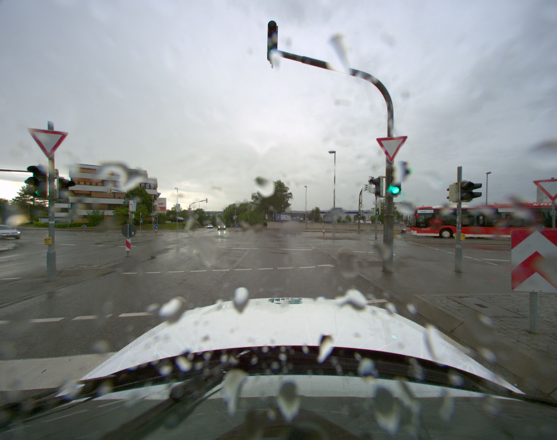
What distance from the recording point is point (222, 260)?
8.29 metres

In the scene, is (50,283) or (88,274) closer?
(50,283)

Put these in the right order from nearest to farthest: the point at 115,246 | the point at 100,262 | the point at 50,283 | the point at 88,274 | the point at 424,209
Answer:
the point at 50,283
the point at 88,274
the point at 100,262
the point at 115,246
the point at 424,209

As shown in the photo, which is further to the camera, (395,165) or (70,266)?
(70,266)

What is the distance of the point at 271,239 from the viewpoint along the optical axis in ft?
60.2

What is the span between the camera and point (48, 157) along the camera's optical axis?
17.9ft

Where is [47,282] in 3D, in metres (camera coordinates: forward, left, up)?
(5.50, 6.19, -1.66)

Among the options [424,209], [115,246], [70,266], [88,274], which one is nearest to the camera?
[88,274]

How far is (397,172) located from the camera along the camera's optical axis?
5.96 m

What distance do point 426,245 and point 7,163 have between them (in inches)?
736

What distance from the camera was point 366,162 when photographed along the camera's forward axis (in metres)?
6.36

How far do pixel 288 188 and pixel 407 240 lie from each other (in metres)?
35.9

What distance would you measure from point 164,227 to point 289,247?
177 ft

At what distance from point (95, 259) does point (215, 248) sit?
5.41m

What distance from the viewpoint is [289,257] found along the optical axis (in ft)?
28.2

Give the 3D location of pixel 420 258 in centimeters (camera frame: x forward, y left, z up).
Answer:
(863, -571, -163)

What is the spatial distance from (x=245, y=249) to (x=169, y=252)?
3.66 m

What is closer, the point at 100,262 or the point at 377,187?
the point at 377,187

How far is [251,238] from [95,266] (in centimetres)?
1310

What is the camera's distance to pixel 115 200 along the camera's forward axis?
57416 millimetres

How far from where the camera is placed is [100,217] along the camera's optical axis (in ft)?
168

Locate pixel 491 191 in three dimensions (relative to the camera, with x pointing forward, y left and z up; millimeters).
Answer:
(7726, -7765, 979)

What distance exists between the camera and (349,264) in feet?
23.4
